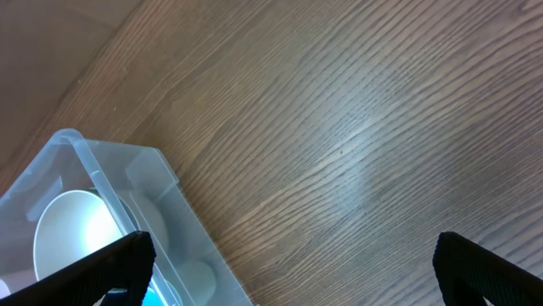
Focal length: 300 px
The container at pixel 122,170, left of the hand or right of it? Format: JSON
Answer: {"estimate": "left"}
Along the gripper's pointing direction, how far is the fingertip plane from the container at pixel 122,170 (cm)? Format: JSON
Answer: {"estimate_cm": 25}
